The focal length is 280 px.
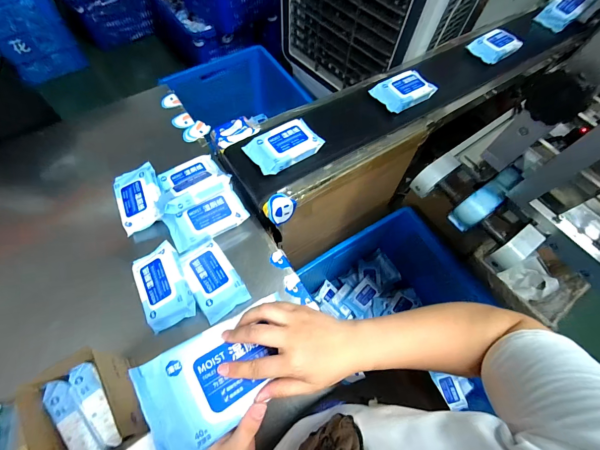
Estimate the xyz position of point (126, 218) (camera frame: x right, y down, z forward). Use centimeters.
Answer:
(-43.2, -1.7, 70.1)

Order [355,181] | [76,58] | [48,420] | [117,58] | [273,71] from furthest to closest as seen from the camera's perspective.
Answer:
[117,58]
[76,58]
[273,71]
[355,181]
[48,420]

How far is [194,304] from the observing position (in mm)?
623

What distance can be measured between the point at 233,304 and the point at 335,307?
0.719 meters

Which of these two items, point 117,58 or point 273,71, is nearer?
point 273,71

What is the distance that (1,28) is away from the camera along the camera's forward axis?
1.396 meters

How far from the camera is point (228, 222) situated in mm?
693

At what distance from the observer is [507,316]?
32.5 centimetres

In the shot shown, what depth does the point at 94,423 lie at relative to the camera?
0.461 m

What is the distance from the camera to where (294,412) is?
59.7cm

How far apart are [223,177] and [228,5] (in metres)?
1.269

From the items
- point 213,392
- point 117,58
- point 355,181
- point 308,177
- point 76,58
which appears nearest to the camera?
point 213,392

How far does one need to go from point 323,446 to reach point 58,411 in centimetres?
47.4

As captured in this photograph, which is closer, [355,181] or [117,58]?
[355,181]

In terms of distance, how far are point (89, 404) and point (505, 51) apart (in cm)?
144.8

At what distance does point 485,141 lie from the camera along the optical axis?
2.053 feet

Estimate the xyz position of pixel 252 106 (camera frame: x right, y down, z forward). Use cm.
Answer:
(-27.5, -68.6, 163.6)

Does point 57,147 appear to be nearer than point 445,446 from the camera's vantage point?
No

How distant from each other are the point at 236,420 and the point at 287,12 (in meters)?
1.451

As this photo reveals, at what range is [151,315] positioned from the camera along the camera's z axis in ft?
1.998

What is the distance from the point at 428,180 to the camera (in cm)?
62.2

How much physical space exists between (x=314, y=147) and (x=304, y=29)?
0.838m

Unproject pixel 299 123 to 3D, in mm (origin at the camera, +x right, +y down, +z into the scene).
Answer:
(-1, -267, 743)
